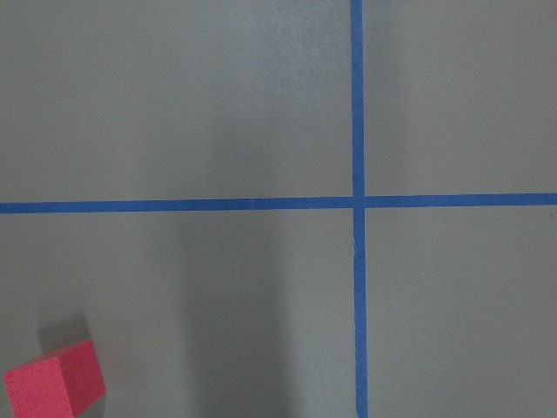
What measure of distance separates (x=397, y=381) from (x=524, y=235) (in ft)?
0.55

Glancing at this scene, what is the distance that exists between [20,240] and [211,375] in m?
0.22

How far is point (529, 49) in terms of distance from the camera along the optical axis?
34.3cm

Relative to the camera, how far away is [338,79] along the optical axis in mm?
356

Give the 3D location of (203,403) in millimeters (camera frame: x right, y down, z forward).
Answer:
(-68, 176, 361)

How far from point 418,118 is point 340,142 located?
7.0 centimetres

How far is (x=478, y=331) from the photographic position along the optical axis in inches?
13.60

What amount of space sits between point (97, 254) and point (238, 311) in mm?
141

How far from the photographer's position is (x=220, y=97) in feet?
1.19

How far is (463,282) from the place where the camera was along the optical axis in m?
0.35

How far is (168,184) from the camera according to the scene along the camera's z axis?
0.37 meters

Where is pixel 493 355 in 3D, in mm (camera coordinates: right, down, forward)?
(184, 127, 344)

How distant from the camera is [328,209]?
13.96 inches

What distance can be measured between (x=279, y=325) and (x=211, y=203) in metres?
0.12

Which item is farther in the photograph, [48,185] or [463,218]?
[48,185]

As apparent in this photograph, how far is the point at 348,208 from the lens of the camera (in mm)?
353

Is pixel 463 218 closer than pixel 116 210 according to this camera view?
Yes

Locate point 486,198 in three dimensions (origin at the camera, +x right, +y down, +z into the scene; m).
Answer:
(0.178, -0.007, 0.345)

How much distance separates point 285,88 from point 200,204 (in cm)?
12.9

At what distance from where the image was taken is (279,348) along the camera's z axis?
14.03 inches
